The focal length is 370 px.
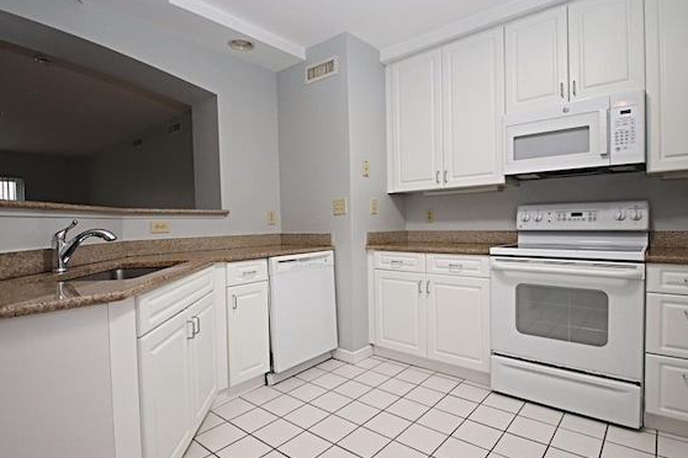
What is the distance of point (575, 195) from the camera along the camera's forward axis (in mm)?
2466

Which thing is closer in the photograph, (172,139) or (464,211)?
(464,211)

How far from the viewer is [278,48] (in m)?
2.83

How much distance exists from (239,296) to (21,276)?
3.38 feet

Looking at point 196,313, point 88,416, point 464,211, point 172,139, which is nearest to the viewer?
point 88,416

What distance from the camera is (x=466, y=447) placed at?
172cm

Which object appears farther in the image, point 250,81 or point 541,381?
point 250,81

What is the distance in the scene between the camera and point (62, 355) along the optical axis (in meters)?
1.09

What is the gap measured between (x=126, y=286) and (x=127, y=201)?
18.3ft

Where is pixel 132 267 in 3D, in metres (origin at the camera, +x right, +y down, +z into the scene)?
(-1.15, 0.21, 2.03)

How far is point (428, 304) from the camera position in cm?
260

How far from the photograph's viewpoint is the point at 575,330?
2.02 metres

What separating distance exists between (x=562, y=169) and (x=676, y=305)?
904 millimetres

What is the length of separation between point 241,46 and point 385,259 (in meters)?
1.93

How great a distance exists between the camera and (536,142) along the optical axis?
7.54ft

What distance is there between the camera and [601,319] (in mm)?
1939

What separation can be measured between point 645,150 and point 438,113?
4.31 ft

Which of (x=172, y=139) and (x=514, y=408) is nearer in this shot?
(x=514, y=408)

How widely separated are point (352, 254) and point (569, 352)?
1.50m

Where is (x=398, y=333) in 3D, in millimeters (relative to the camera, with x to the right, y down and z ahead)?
(414, 789, 2765)

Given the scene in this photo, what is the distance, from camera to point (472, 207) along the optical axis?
2.96 metres

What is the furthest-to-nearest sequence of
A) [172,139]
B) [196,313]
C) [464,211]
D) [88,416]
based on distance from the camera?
[172,139]
[464,211]
[196,313]
[88,416]

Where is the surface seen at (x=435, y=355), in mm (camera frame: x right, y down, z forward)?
(646, 891, 2567)
